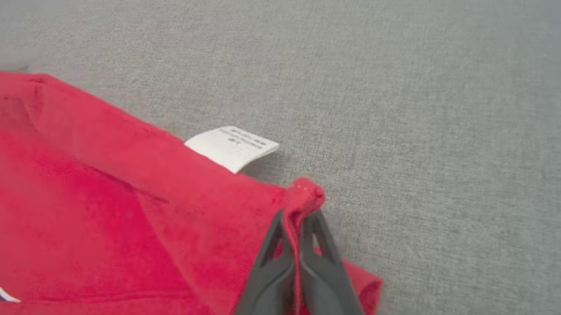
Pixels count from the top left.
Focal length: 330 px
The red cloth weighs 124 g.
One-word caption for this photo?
Fabric

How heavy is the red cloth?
The red cloth weighs 124 g.

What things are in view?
Red fabric, white tag, dark gripper, grey surface

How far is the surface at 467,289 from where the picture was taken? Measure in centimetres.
10.6 centimeters.

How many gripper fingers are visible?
Two gripper fingers are visible.

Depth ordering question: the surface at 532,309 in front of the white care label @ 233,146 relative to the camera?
Yes.

